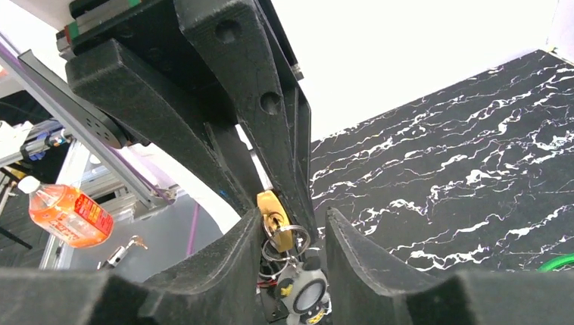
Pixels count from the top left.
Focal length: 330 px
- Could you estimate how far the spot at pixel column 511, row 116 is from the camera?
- Looks like 0.658m.
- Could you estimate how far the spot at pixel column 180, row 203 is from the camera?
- Looks like 0.777m.
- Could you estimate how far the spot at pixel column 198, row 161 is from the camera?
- Looks like 0.142m.
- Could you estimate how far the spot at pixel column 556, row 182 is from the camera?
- Looks like 0.536m.
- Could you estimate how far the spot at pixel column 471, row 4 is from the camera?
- Looks like 0.681m.
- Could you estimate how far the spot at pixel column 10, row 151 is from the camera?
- Looks like 1.065m.
